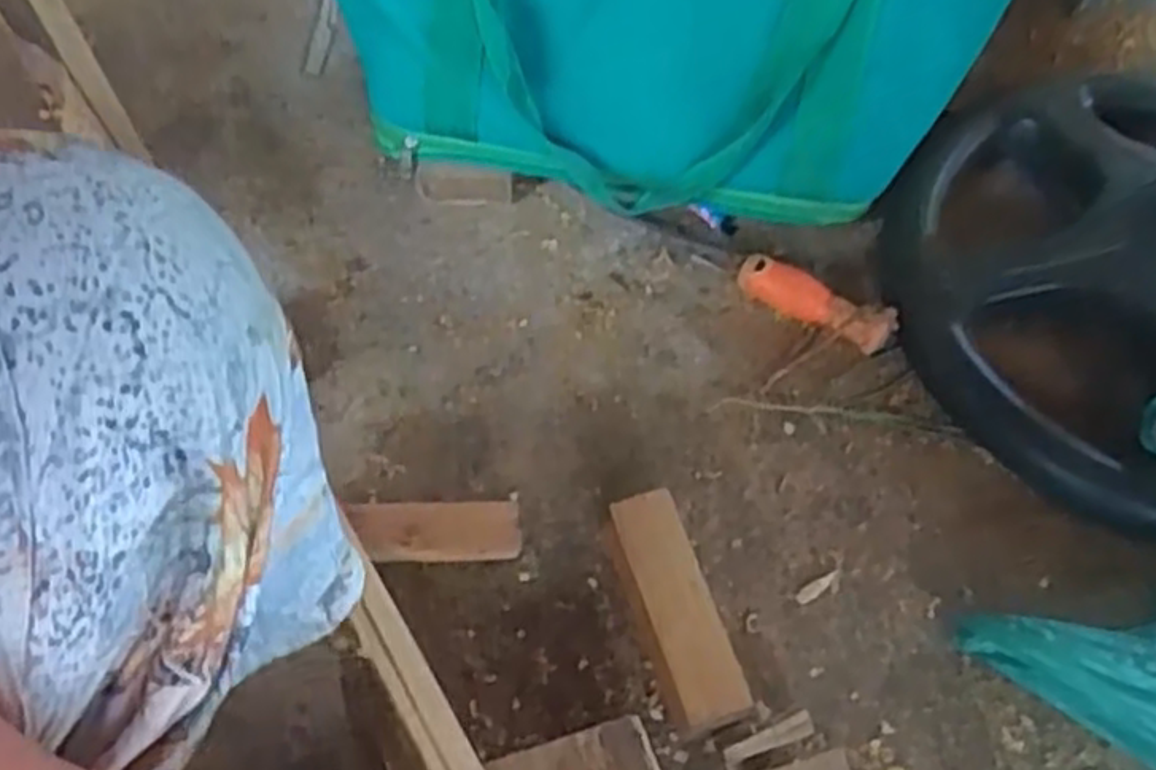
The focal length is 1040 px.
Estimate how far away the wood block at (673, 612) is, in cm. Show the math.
Edges: (627, 498), (721, 729)
Physical size ≈ 14.0 cm
Size in pixels = √((721 − 627)² + (729 − 498)²) = 249 px
Depth = focal length × physical size / size in pixels = 1040 × 14.0 / 249 = 58.5 cm
